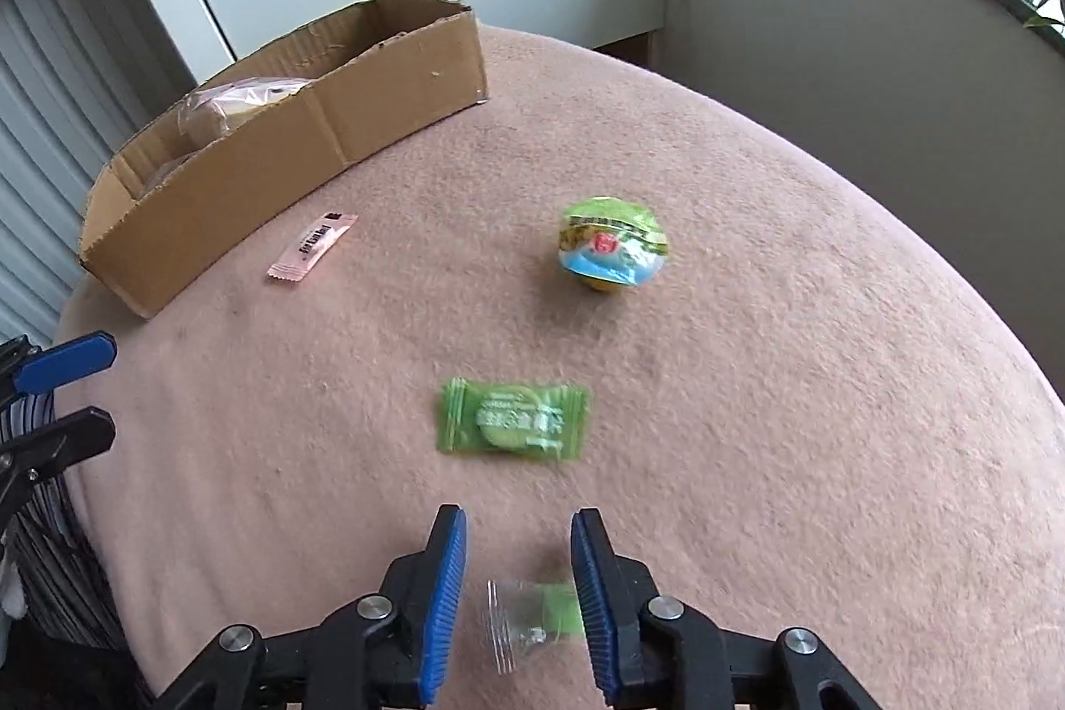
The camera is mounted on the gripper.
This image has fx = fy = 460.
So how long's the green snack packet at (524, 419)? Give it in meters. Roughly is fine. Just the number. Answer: 0.05
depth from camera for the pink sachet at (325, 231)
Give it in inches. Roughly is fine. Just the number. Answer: 8
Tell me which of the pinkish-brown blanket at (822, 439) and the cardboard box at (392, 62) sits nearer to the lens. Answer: pinkish-brown blanket
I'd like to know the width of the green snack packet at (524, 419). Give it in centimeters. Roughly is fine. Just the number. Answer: 2
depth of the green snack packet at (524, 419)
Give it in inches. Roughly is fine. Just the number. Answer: 6
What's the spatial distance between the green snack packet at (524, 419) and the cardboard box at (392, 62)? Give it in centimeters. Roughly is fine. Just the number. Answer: 19
